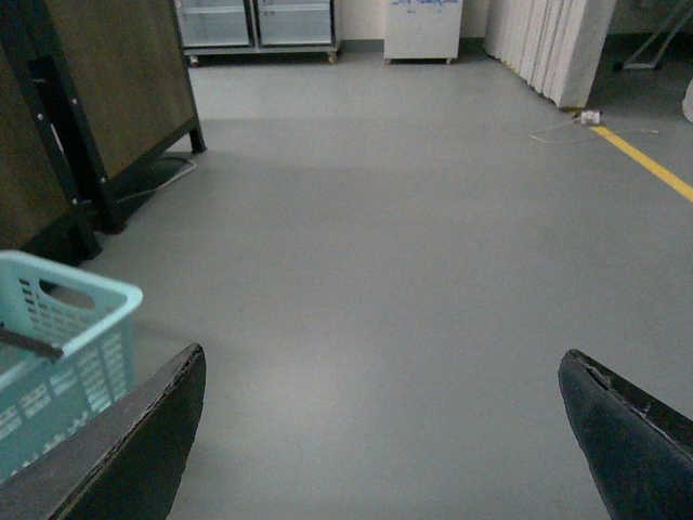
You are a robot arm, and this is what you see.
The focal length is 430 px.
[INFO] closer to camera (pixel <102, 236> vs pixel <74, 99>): pixel <74, 99>
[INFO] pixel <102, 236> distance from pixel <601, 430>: 136.8 cm
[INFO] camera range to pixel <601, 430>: 8.5 cm
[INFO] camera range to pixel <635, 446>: 7.7 cm
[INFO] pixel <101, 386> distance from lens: 54.6 cm
